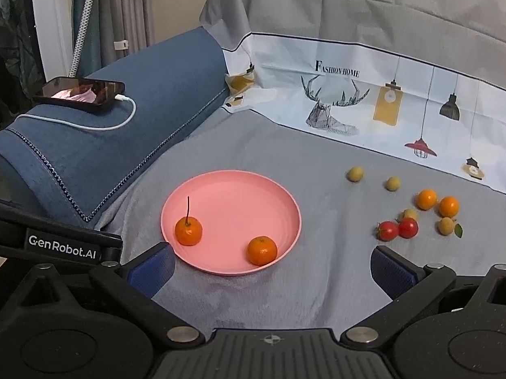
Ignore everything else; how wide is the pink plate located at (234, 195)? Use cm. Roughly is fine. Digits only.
20
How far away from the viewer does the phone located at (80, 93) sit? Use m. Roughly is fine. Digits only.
0.39
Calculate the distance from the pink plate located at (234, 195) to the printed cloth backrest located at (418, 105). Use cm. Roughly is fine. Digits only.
53
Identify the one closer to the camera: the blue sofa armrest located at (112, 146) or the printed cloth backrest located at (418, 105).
blue sofa armrest
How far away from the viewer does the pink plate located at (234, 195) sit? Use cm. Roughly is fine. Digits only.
49
